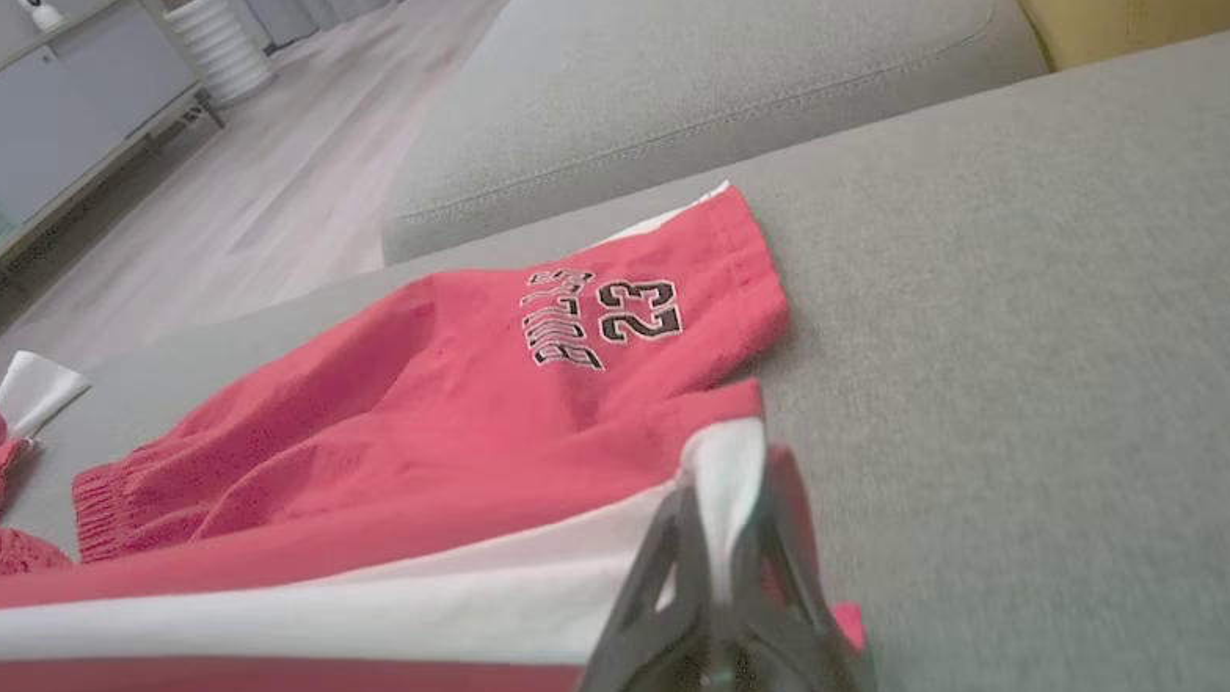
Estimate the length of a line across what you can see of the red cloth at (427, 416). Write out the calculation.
Actual span ≈ 26.7 cm
Edge pixels: (76, 519), (786, 312)
Apparent span = sqrt((786 - 76)^2 + (519 - 312)^2) = 740 px
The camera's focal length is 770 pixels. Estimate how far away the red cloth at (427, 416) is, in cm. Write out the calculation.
Distance = focal length * actual span / apparent span = 770 * 26.7 / 740 = 27.8 cm
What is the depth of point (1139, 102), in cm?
32.2
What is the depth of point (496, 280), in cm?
32.9
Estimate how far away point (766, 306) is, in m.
0.276
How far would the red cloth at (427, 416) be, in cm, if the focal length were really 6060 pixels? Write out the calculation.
Distance = focal length * actual span / apparent span = 6060 * 26.7 / 740 = 218.7 cm
